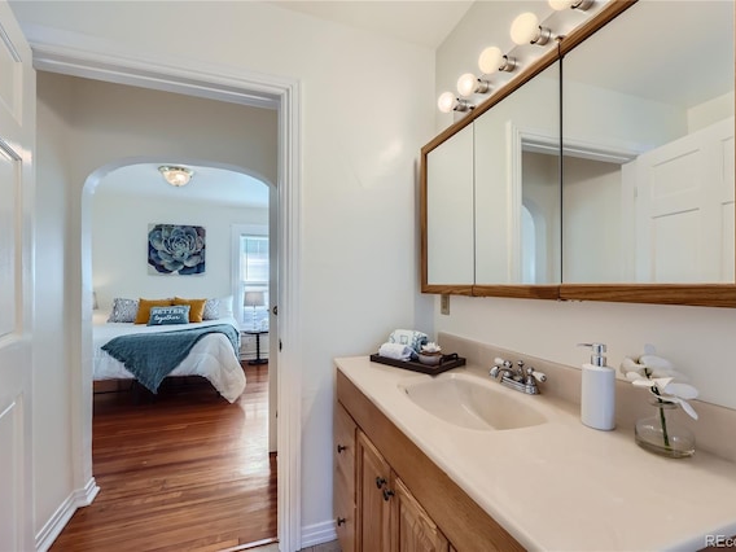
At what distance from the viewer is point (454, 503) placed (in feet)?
2.15

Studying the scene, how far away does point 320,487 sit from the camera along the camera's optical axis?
1554 millimetres

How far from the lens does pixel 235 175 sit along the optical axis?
3.95 metres

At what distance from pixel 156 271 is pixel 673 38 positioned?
5.68 m

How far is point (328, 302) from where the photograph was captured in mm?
1555

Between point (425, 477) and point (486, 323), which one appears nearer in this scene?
point (425, 477)

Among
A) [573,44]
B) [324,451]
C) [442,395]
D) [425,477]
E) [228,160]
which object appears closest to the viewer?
[425,477]

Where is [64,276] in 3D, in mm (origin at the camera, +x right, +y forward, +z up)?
(-1480, 1738, -3)

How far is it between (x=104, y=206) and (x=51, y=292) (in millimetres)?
4052

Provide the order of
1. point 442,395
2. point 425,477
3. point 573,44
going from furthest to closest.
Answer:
point 442,395
point 573,44
point 425,477

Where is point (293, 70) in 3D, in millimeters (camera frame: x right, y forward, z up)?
(-318, 1511, 882)

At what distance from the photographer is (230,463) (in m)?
2.28

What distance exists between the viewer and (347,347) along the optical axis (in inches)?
62.4

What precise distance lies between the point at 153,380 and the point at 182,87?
2.67 metres

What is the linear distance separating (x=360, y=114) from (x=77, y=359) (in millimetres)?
1873

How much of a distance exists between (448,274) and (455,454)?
89 cm

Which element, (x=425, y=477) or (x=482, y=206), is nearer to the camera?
(x=425, y=477)

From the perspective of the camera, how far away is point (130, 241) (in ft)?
16.3

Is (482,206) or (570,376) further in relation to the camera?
(482,206)

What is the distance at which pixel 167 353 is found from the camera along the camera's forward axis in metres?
3.26

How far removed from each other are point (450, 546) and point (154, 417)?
10.3 ft

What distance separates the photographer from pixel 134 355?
10.5 ft

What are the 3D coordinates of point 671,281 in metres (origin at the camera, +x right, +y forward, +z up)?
(0.64, 0.72, -0.01)
